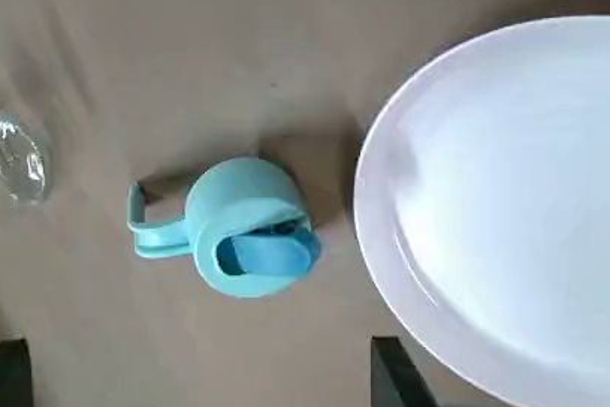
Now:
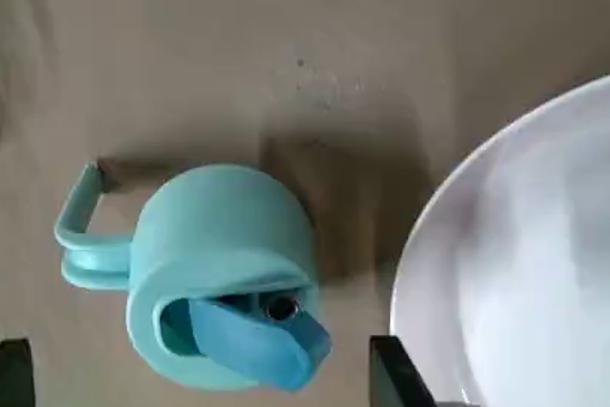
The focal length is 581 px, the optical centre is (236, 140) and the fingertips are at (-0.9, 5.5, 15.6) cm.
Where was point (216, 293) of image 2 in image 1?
[247, 230]
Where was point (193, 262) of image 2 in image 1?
[229, 216]
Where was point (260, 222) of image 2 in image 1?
[265, 184]
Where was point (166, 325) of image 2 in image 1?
[220, 260]
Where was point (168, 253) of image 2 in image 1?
[211, 215]
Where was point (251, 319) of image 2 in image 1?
[272, 237]
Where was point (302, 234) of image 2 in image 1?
[292, 190]
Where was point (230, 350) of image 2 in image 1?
[263, 262]
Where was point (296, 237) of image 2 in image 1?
[289, 192]
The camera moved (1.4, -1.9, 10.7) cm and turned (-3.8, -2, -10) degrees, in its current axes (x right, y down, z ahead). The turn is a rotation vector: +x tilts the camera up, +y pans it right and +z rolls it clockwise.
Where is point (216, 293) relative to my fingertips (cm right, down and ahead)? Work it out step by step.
Match in image 1: (247, 230)
Lens distortion: small
Corrected for the turn = (247, 230) rotated by (3.8, 2, 10) degrees = (255, 193)
Parallax in y = 193 - 293 = -100 px
Pixels from centre = 193 - 140 = 53 px
Depth = (focal length · move down - pixels from centre · move ahead) / parallax = (581 · (-1.9) - 53 · 10.7) / (-100) = (-1103.9 - 567.1) / (-100) = -1671 / (-100) = 16.7 cm
Right of the camera = (x - centre x) · depth / focal length = (216 - 236) · 16.7 / 581 = -0.6 cm
Down from the camera = (y - centre y) · depth / focal length = (293 - 140) · 16.7 / 581 = 4.4 cm
Offset = (right, down, depth) - fingertips = (-0.6, 4.4, 16.7) - (-0.9, 5.5, 15.6) = (0.3, -1.1, 1.1) cm
Is that point where the fingertips would close? maybe
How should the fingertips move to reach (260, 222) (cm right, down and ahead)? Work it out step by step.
Match in image 1: (265, 184)
Lens distortion: small
Corrected for the turn = (265, 184) rotated by (3.8, 2, 10) degrees = (280, 152)
Parallax in y = 152 - 222 = -70 px
Pixels from centre = 152 - 140 = 12 px
Depth = (focal length · move down - pixels from centre · move ahead) / parallax = (581 · (-1.9) - 12 · 10.7) / (-70) = (-1103.9 - 128.4) / (-70) = -1232.3 / (-70) = 17.6 cm
Right of the camera = (x - centre x) · depth / focal length = (260 - 236) · 17.6 / 581 = 0.7 cm
Down from the camera = (y - centre y) · depth / focal length = (222 - 140) · 17.6 / 581 = 2.5 cm
Offset = (right, down, depth) - fingertips = (0.7, 2.5, 17.6) - (-0.9, 5.5, 15.6) = (1.6, -3.0, 2.0) cm
Is that point where the fingertips would close? no
